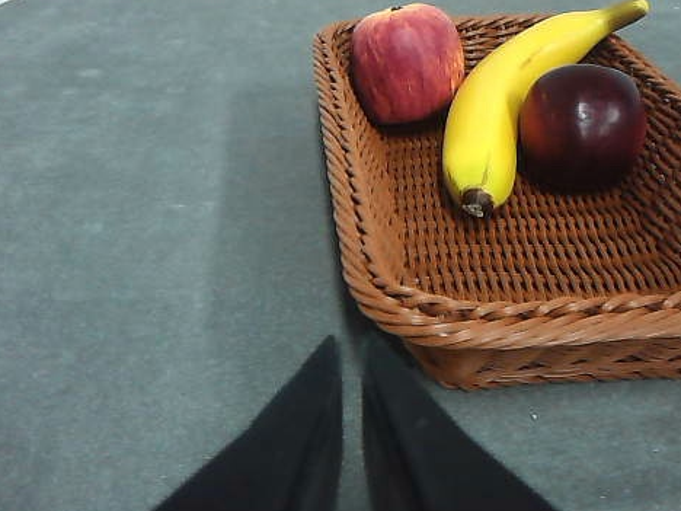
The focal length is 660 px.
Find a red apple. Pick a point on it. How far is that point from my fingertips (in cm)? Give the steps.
Where the fingertips would meet: at (358, 354), depth ≈ 12.3 cm
Red apple: at (408, 56), depth ≈ 38.1 cm
Ahead = object depth - fingertip depth = 38.1 - 12.3 = 25.8 cm
Right of the fingertips ≈ 3.1 cm
Down from the fingertips ≈ -11.0 cm
Straight-line distance = √(ahead² + right² + down²) = √(25.8² + 3.1² + (-11.0)²) = 28.2 cm
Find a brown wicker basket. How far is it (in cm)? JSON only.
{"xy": [667, 274], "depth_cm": 30.8}
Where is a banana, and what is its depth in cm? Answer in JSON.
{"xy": [479, 143], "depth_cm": 33.6}
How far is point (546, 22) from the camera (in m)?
0.428
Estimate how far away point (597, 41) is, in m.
0.419
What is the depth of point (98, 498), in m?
0.221
